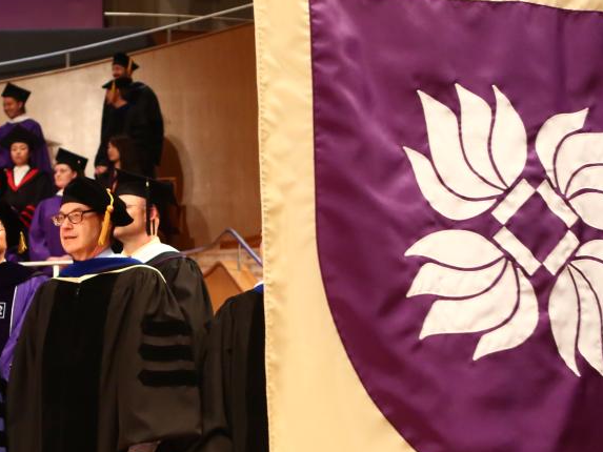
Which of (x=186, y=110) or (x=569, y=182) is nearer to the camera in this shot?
(x=569, y=182)

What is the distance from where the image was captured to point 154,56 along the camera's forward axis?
11976 millimetres

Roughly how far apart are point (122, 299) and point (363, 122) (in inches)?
83.0

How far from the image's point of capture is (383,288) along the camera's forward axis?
8.07ft

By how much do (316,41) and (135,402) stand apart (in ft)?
6.51

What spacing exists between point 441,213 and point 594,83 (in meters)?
0.42

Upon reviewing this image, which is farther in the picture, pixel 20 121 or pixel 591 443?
pixel 20 121

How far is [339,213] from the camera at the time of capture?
2.46 m

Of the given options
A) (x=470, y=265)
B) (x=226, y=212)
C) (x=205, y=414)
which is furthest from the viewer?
(x=226, y=212)

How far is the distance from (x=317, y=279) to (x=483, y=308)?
1.00 ft

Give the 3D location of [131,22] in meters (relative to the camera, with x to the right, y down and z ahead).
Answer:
(-1.66, -2.00, 13.26)

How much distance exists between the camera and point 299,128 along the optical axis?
2474 mm

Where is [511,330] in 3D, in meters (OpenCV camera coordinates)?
(0.37, 0.19, 2.49)

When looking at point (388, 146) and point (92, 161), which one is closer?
point (388, 146)

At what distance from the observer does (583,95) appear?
2.65 meters

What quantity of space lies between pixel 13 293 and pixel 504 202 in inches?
185

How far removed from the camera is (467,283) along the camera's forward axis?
248 centimetres

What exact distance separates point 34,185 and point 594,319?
339 inches

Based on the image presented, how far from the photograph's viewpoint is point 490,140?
256 cm

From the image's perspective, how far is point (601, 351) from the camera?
255 centimetres

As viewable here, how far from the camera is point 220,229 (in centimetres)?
1140

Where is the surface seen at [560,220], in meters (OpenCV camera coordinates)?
(0.47, -0.01, 2.57)

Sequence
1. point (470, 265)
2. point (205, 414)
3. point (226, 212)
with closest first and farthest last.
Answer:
point (470, 265), point (205, 414), point (226, 212)
